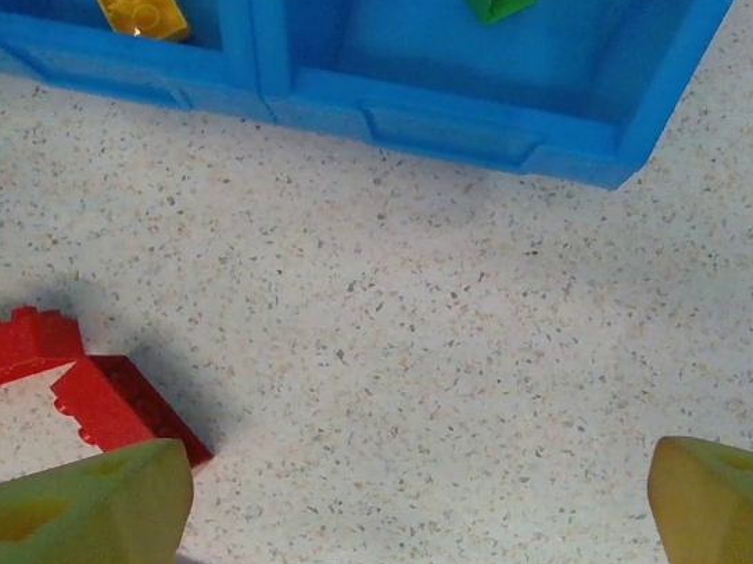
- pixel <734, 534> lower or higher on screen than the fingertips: Lower.
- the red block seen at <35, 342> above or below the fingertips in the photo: Above.
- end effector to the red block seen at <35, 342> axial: 11.4 centimeters.
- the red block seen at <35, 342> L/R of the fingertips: Left.
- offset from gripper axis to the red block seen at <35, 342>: 15.6 centimeters left, 5.4 centimeters down.
